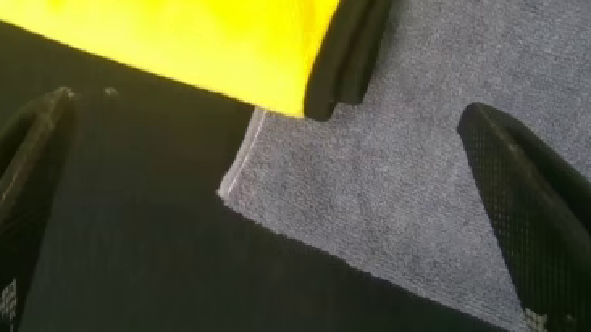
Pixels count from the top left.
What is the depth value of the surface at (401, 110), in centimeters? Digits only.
22.7

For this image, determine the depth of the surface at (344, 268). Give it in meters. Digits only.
0.258

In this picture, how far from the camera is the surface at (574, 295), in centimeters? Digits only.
9.1

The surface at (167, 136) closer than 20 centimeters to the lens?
no

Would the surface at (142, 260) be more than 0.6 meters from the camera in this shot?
no

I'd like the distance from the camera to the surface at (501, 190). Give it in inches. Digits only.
4.5

